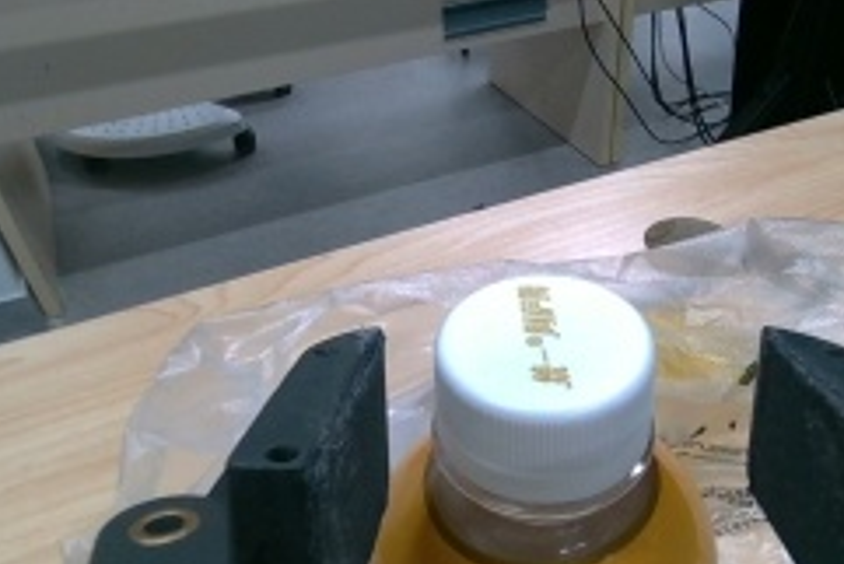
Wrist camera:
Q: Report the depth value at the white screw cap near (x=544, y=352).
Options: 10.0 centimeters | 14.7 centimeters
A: 10.0 centimeters
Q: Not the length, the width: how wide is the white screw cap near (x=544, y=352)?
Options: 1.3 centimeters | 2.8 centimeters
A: 2.8 centimeters
